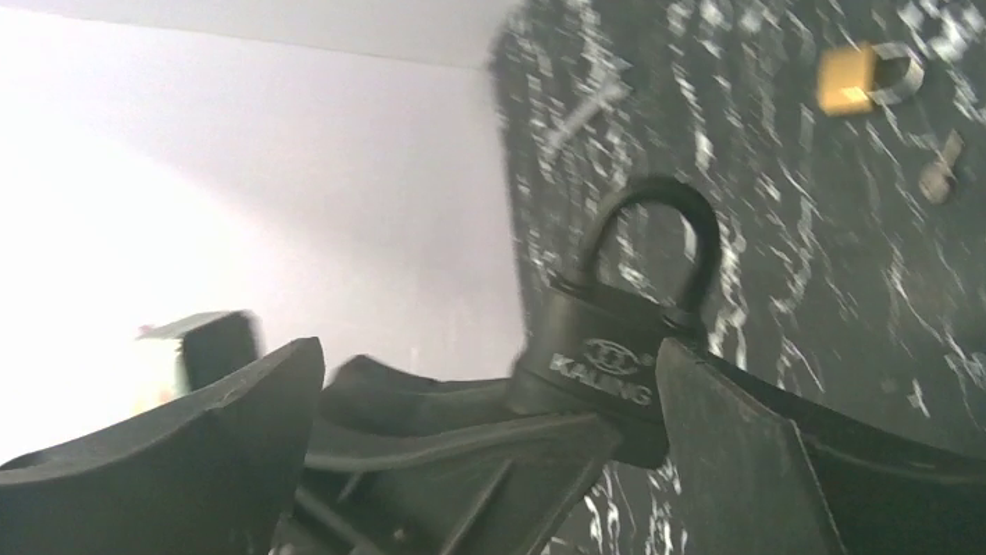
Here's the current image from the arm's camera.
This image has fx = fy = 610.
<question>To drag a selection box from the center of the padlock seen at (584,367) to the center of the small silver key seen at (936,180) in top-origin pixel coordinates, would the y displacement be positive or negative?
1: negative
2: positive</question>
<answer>1</answer>
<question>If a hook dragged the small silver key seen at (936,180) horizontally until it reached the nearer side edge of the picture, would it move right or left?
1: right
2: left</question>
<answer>1</answer>
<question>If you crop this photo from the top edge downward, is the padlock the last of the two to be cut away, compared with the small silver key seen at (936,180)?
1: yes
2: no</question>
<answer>1</answer>
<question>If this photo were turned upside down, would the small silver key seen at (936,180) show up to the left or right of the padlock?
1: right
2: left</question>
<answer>2</answer>
